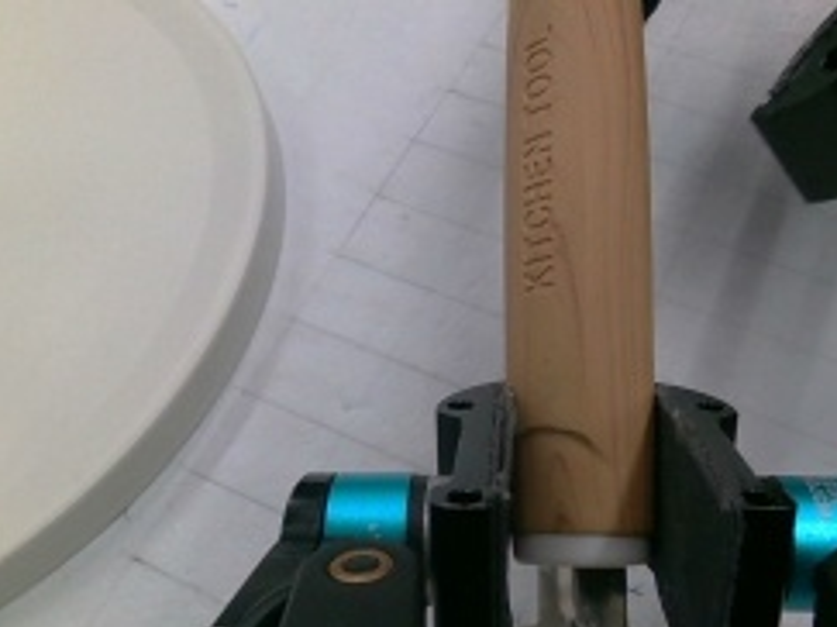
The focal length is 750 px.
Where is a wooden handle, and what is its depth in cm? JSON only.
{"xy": [580, 246], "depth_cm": 9.3}
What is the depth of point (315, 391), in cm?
15.8
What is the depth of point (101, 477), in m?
0.138
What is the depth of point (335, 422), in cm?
15.4
